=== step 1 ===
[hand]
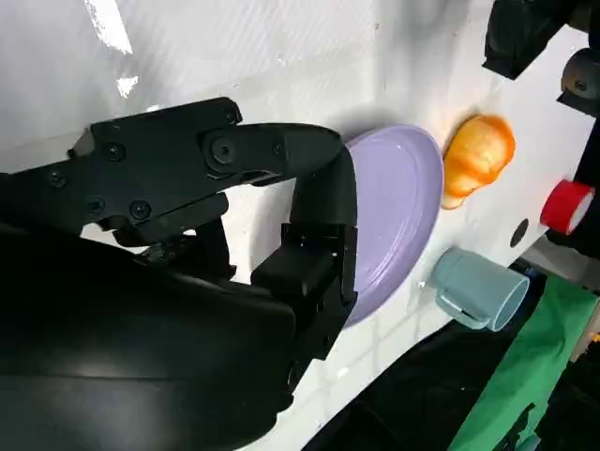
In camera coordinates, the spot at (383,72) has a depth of 27.3 centimetres.
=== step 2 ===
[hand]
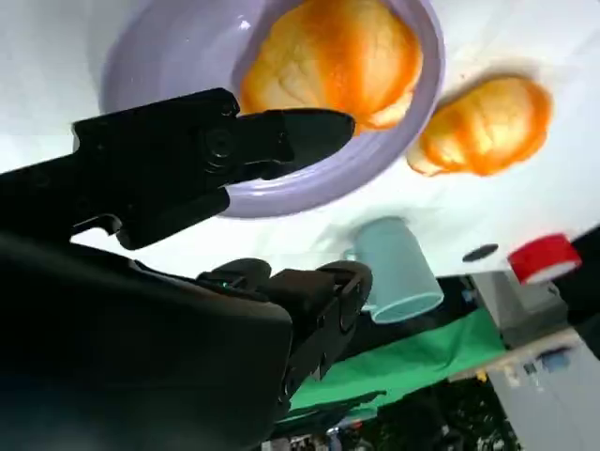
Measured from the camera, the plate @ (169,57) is 18.9 centimetres away.
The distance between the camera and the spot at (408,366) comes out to 90.6 centimetres.
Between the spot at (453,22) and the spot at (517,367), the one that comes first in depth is the spot at (453,22).
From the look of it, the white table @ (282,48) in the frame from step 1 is 21.3 centimetres from the camera.
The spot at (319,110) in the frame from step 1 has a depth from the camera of 25.1 centimetres.
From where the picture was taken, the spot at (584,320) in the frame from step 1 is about 97.3 centimetres away.
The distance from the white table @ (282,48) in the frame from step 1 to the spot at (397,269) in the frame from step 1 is 25.0 centimetres.
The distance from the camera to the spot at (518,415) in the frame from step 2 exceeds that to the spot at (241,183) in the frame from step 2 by 192.7 centimetres.
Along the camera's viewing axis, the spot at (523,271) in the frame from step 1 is 106.3 centimetres out.
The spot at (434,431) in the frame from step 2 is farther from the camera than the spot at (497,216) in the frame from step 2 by 148.2 centimetres.
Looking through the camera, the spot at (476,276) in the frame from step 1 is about 45.2 centimetres away.
